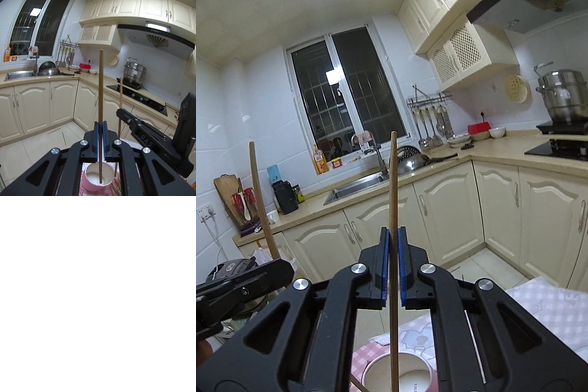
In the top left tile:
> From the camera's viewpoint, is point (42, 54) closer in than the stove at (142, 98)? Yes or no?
no
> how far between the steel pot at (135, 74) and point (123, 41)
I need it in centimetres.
75.7
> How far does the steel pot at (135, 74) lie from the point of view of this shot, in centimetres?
98.1
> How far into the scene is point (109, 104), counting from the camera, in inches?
39.9
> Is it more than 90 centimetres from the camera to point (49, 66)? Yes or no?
yes
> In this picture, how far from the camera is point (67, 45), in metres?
1.407
